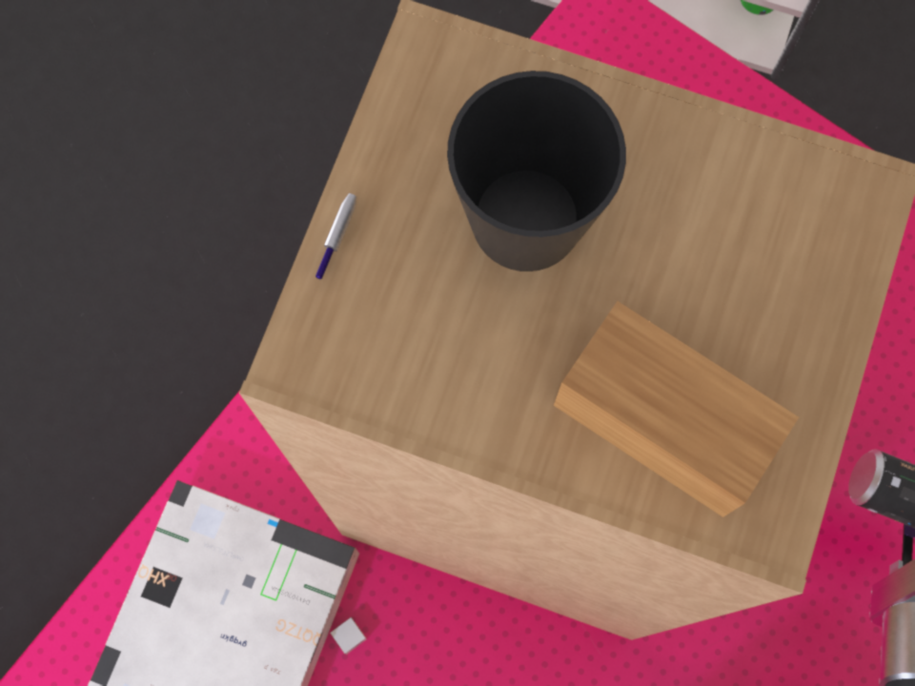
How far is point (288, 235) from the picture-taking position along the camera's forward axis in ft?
6.846

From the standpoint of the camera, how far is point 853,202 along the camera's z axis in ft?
2.309

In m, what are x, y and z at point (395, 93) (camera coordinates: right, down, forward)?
(-0.035, -0.139, 0.720)

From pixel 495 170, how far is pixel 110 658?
733 millimetres

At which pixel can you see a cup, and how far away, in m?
(535, 166), 0.699 m

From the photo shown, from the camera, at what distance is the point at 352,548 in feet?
4.056

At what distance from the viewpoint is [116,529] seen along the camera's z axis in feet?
6.444

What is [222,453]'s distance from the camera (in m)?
1.319

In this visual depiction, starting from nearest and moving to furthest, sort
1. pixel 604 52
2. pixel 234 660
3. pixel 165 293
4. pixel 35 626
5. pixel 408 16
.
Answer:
pixel 408 16 < pixel 234 660 < pixel 604 52 < pixel 35 626 < pixel 165 293

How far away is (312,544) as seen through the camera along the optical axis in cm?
123.7

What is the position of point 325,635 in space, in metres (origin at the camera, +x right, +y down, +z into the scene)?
(-0.128, 0.285, 1.258)

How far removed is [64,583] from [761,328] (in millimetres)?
1511

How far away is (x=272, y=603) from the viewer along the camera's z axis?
4.011 feet

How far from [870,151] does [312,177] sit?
1486mm

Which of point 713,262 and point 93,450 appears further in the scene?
point 93,450

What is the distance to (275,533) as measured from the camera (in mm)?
1240

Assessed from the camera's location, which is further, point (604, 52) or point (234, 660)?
point (604, 52)

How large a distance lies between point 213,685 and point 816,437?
2.382 feet
